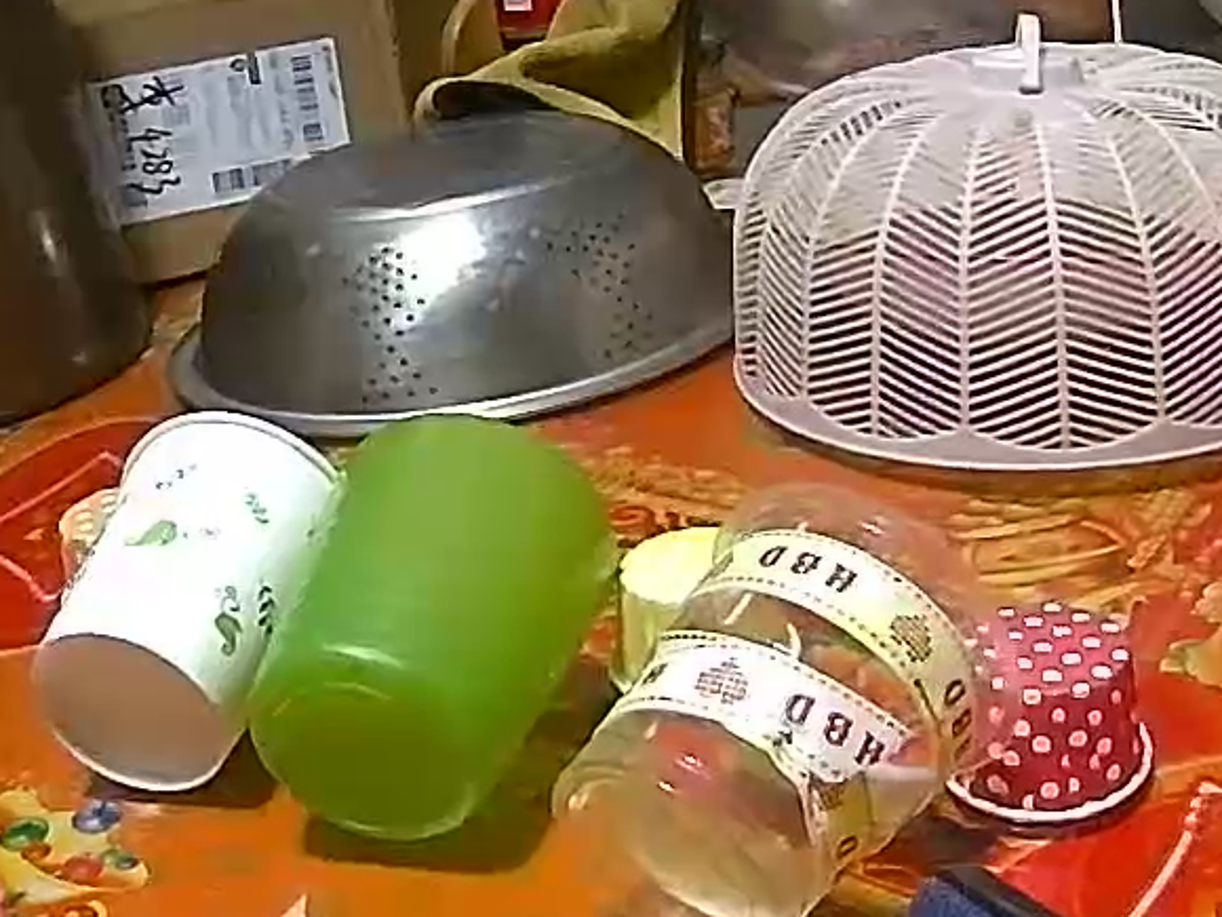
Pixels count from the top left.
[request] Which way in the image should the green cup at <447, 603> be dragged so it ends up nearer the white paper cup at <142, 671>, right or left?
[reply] Left.
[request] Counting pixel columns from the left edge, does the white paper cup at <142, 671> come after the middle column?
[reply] No.
